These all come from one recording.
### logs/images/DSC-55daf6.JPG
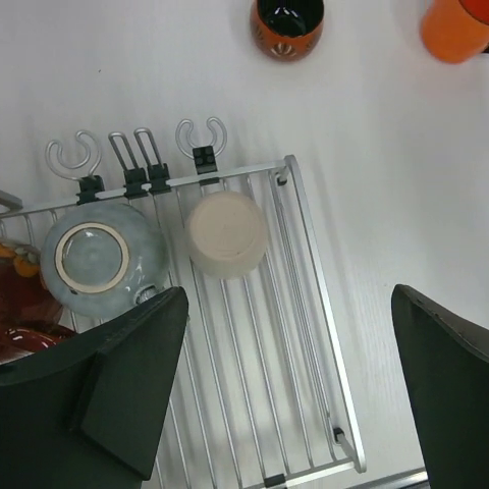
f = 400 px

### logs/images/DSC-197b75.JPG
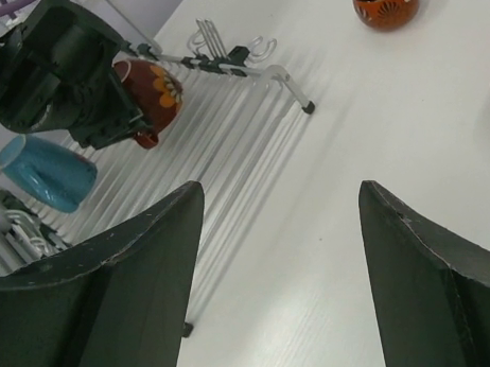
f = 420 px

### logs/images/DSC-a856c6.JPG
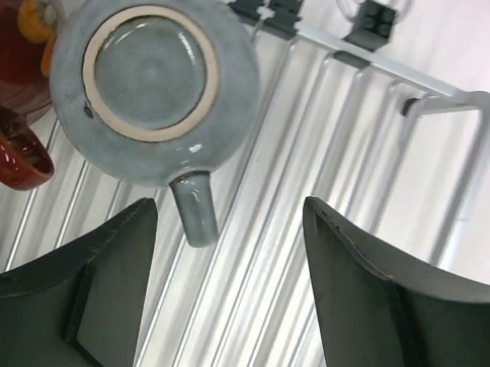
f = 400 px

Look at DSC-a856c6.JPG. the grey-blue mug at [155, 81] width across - 8.8 cm.
